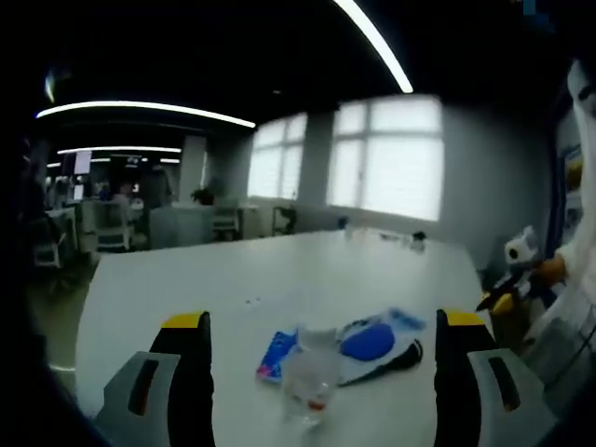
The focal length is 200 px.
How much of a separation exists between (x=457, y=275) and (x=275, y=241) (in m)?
1.02

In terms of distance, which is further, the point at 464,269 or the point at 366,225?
the point at 366,225

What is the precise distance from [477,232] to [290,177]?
3175 mm

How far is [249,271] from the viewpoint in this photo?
0.66 meters

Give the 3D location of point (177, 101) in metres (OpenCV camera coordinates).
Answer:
(-2.667, -2.434, 2.435)

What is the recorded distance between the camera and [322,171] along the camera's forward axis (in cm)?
314.5

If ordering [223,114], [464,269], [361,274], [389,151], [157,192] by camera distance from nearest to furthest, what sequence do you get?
[361,274]
[464,269]
[157,192]
[389,151]
[223,114]

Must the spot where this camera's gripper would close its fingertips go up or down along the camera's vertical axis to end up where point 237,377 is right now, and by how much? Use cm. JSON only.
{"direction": "down", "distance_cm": 18.3}

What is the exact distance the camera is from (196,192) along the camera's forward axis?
301.3 centimetres

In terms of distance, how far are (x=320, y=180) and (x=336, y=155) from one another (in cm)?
49.3

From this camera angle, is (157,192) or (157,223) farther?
(157,192)

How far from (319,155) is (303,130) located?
0.70m

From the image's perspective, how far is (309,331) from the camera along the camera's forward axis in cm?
13.9

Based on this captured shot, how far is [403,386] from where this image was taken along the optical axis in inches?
9.00

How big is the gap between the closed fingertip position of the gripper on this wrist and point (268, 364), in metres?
0.23

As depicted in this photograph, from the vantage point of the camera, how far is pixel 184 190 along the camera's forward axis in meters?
4.39

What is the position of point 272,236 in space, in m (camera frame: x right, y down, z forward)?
(-0.787, 0.118, 3.377)

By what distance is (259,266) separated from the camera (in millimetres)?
720

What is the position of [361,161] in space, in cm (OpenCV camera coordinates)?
(63.9, -98.2, 271.3)

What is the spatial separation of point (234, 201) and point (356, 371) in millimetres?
3184

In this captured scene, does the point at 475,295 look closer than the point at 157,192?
Yes

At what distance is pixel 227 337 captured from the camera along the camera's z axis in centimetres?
31.7

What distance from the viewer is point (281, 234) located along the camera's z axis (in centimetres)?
335.5

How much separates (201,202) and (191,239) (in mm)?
2317

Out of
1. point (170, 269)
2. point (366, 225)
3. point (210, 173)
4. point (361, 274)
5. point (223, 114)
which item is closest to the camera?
point (170, 269)

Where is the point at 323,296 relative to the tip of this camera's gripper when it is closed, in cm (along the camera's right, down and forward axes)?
(1.9, 14.4, 42.5)

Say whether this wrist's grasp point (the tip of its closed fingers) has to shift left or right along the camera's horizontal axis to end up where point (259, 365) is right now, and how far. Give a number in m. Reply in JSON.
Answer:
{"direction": "left", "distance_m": 0.096}
